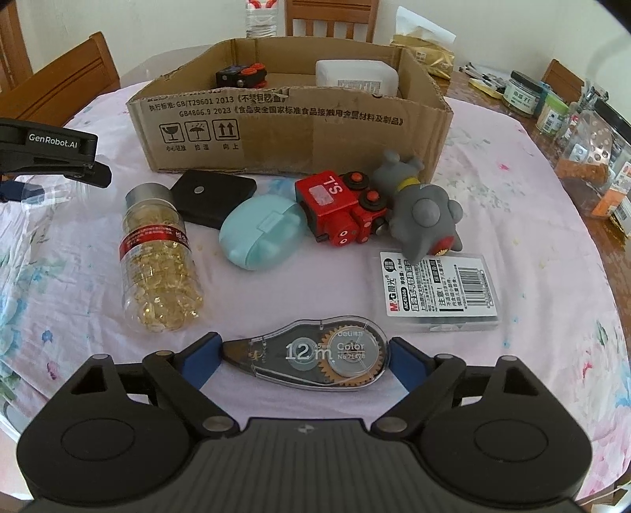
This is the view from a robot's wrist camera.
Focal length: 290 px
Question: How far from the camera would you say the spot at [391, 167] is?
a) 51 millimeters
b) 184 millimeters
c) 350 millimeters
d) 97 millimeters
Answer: b) 184 millimeters

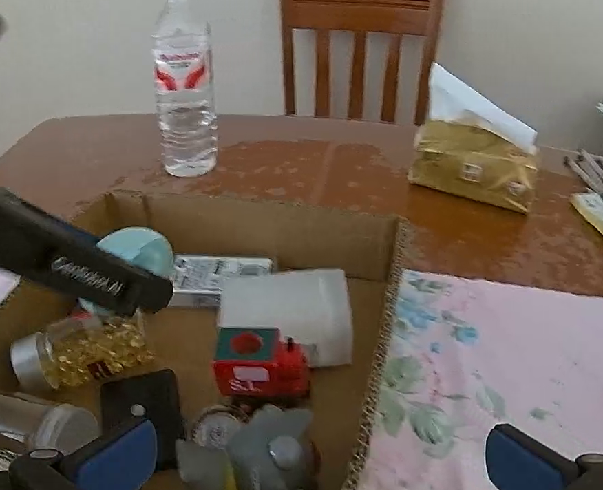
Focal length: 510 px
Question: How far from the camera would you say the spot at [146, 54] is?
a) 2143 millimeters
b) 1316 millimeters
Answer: b) 1316 millimeters

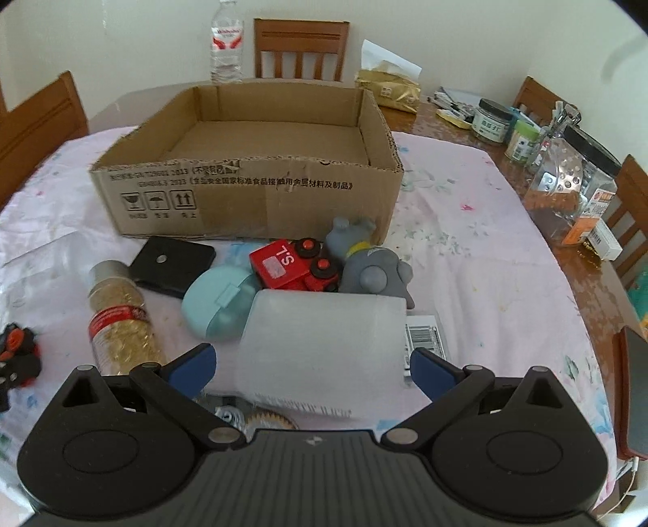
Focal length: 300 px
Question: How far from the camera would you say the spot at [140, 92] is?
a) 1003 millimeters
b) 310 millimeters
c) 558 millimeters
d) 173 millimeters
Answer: c) 558 millimeters

